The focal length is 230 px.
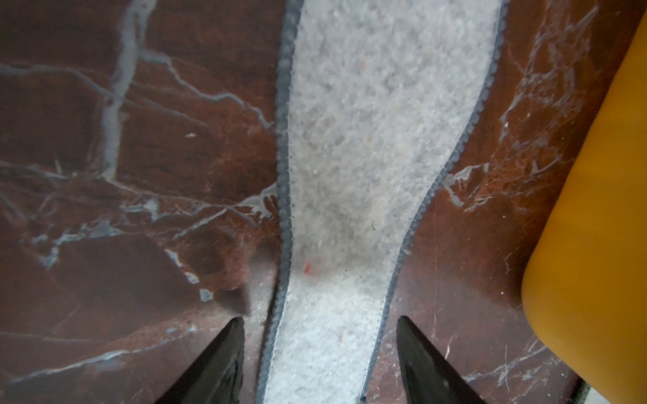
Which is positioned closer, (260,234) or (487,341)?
(260,234)

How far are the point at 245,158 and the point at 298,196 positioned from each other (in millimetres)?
25

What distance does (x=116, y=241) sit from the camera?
3.37 inches

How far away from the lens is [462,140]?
0.311ft

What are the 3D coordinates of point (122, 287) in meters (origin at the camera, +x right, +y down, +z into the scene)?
(-0.080, 0.032, 0.090)

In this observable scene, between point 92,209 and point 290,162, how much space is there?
2.88 inches

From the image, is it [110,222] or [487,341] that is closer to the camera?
[110,222]

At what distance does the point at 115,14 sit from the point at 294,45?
0.055m

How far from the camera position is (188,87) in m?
0.078

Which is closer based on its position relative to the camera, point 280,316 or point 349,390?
point 280,316

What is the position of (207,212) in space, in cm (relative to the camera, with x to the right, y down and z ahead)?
(-4.5, 0.4, 9.0)

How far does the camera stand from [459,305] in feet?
0.427

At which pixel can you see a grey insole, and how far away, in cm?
(367, 122), 8.7 cm

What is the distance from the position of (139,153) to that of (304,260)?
2.80 inches

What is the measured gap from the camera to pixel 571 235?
103 mm

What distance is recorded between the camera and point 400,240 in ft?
0.334

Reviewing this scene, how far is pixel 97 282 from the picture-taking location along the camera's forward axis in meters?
0.088

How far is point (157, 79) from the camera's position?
0.249ft
